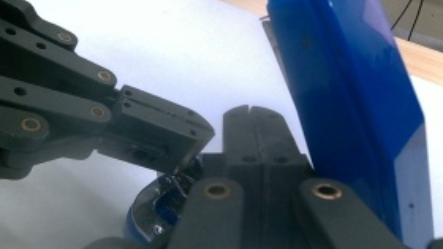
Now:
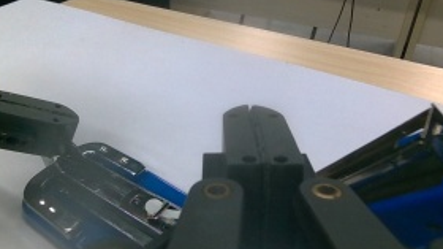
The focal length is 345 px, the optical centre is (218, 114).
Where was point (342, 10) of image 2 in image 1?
[408, 5]
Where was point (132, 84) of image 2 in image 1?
[229, 77]
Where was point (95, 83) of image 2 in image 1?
[186, 68]
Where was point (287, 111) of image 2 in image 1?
hidden
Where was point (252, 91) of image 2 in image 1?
hidden
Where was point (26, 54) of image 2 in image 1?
[104, 22]
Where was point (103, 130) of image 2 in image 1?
hidden
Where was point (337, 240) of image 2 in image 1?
on the gripper
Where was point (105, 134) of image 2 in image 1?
hidden
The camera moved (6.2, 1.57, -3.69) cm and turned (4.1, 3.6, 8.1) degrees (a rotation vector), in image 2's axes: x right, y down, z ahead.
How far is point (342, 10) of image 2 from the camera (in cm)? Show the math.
Same point in image 1: (408, 5)
Lens distortion: small
Corrected for the turn = (408, 5) rotated by (-4.1, -3.6, -8.1) degrees = (363, 12)
Disparity in x = 363 - 342 = 21 px
Pixels from centre = 363 - 218 = 145 px
Depth = (focal length * move right - pixels from centre * move ahead) / disparity = (345 * 6.2 - 145 * (-3.69)) / 21 = (2139 - (-535.05)) / 21 = 2674.05 / 21 = 127.3 cm
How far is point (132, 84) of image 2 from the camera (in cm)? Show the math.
Same point in image 1: (229, 77)
Lens distortion: small
Corrected for the turn = (229, 77) rotated by (-4.1, -3.6, -8.1) degrees = (204, 102)
Disparity in x = 204 - 132 = 72 px
Pixels from centre = 204 - 218 = -14 px
Depth = (focal length * move right - pixels from centre * move ahead) / disparity = (345 * 6.2 - (-14) * (-3.69)) / 72 = (2139 - 51.66) / 72 = 2087.34 / 72 = 29.0 cm
